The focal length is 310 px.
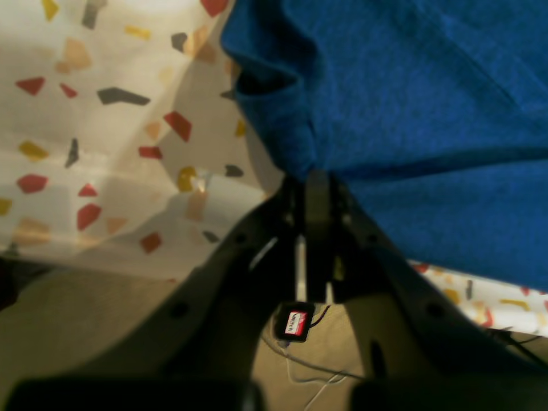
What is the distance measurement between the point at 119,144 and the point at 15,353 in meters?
1.084

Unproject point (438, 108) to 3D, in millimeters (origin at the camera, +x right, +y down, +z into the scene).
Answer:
(91, -54, 162)

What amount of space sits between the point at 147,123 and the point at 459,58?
0.164 m

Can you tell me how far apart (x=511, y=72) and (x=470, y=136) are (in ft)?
0.140

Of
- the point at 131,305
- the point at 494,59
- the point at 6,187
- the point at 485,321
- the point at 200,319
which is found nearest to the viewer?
the point at 200,319

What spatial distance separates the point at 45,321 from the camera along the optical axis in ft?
3.002

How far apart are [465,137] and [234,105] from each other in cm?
13.1

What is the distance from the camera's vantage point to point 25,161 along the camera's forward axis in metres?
0.143

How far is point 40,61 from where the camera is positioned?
0.137 meters

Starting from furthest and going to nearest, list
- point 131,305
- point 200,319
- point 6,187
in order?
point 131,305, point 6,187, point 200,319

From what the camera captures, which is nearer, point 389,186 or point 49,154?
point 49,154

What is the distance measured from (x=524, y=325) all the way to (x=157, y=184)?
0.865 ft

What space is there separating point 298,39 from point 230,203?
85 millimetres

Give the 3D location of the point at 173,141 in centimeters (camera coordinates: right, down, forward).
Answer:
(-4.7, -3.1, 15.4)

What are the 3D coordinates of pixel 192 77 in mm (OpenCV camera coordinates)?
(-37, -60, 150)

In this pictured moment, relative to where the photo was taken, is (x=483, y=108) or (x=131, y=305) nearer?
(x=483, y=108)

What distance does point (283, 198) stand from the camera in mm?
105

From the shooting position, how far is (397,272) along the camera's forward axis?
70mm

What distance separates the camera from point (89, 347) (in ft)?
3.102

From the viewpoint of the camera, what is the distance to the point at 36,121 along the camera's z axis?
142mm

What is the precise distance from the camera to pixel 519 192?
0.181 m

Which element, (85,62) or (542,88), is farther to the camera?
(542,88)

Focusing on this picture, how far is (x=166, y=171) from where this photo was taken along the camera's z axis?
15.6 centimetres
